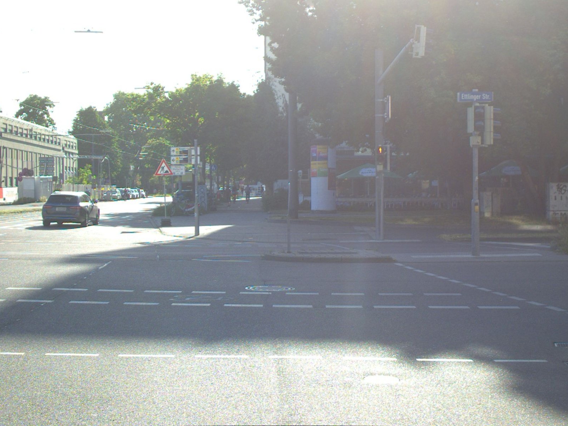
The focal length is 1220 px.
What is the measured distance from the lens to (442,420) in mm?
8503

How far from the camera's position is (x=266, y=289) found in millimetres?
18815

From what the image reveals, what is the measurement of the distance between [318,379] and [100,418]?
95.8 inches

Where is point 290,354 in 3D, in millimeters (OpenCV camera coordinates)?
(61, 1371, 11887)

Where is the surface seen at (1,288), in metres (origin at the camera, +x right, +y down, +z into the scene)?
(-4.24, 1.13, 18.29)

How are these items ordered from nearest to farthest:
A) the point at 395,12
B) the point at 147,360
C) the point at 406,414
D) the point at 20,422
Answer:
the point at 20,422 → the point at 406,414 → the point at 147,360 → the point at 395,12

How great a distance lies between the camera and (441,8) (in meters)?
45.9

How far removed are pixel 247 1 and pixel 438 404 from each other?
4427cm

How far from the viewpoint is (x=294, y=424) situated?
331 inches

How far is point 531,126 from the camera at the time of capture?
141 feet

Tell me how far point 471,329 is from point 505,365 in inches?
114

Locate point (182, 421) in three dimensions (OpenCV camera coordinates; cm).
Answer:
(-70, 142, 835)

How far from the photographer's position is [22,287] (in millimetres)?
18655

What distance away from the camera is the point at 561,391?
9.91 m

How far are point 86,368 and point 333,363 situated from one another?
7.44 feet

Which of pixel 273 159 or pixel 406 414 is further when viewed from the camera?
pixel 273 159

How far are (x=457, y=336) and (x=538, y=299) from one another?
4590mm

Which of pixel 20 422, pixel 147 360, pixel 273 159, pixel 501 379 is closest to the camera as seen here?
pixel 20 422

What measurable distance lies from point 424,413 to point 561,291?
10337mm

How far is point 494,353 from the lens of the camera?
12.2m

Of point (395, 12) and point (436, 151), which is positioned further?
point (436, 151)

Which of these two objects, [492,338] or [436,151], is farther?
[436,151]

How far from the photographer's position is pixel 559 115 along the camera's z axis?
47.1 m
